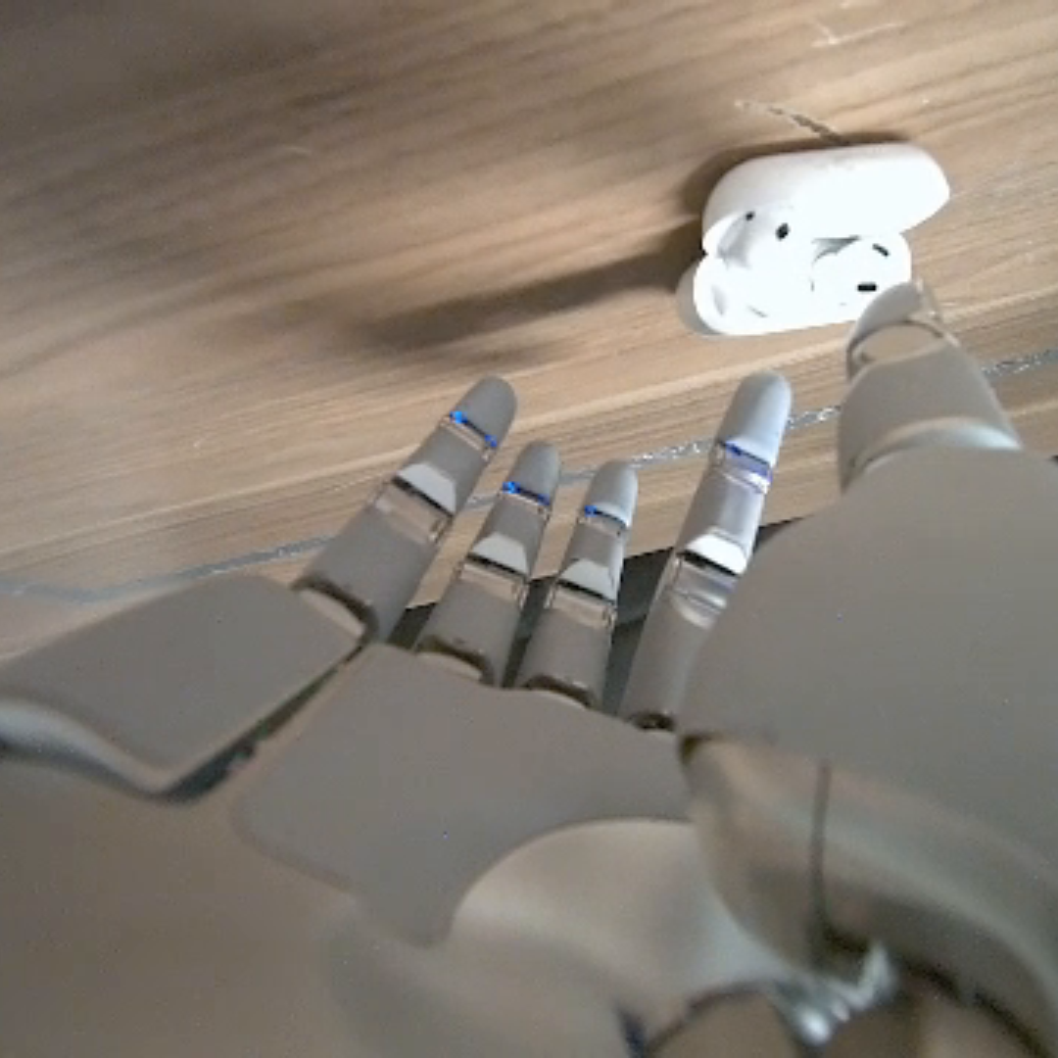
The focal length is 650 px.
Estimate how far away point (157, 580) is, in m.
0.375
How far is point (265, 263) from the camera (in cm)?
15.5
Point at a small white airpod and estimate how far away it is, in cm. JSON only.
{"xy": [809, 216], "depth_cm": 15.6}
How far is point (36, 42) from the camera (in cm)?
10.2
